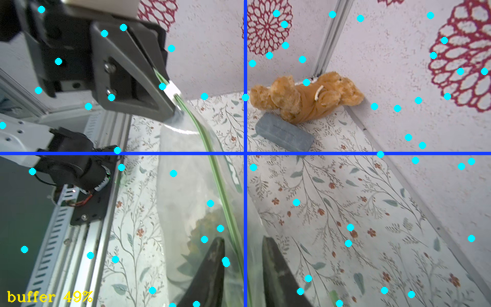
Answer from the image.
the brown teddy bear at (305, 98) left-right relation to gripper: right
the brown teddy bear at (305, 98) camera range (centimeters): 46.2
